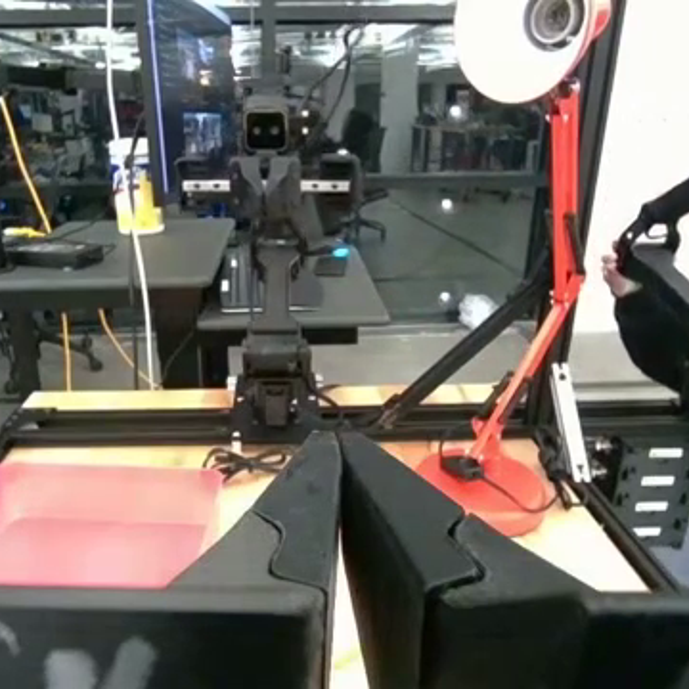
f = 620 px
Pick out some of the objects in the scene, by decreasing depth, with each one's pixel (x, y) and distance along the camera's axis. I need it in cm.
- yellow and white container: [148, 219]; 140.6 cm
- black desk: [351, 301]; 121.6 cm
- red desk lamp: [510, 50]; 57.3 cm

